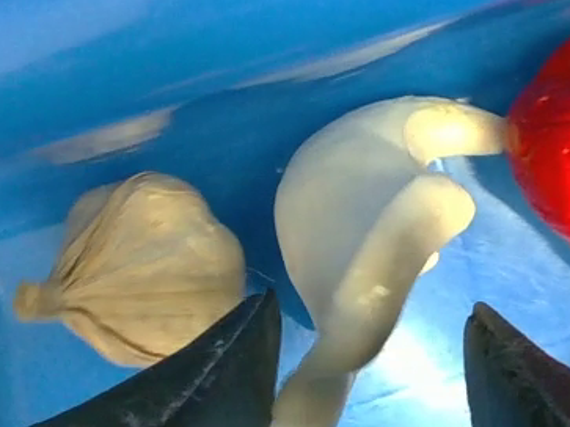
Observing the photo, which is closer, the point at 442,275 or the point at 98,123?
the point at 98,123

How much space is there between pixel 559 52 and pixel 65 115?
133mm

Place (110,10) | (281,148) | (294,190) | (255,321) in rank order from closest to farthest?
(110,10) → (255,321) → (294,190) → (281,148)

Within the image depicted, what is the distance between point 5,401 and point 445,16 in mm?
188

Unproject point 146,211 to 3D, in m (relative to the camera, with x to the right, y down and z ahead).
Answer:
(-0.031, 0.000, 0.162)

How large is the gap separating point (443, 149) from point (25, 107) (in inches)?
4.38

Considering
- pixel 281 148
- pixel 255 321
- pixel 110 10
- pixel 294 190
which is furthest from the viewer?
pixel 281 148

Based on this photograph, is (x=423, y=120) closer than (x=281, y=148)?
Yes

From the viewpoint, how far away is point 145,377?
10.1 centimetres

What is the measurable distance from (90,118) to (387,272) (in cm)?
7.5

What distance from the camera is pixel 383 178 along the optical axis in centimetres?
14.5

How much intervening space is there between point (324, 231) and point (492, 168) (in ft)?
0.236

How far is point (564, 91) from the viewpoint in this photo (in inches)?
5.88

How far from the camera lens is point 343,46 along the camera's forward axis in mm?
74

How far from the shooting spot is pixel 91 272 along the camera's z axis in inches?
6.14

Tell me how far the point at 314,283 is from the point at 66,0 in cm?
8.7

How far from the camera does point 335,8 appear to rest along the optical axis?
0.068 meters

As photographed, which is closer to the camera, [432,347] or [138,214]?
[138,214]

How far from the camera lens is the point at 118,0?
6.7 cm

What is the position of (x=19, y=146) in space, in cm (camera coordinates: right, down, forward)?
(-2.7, -0.7, 7.5)

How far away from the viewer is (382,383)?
209mm

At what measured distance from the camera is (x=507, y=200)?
19.4 cm

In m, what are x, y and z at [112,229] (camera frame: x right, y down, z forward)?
(-0.038, 0.004, 0.159)
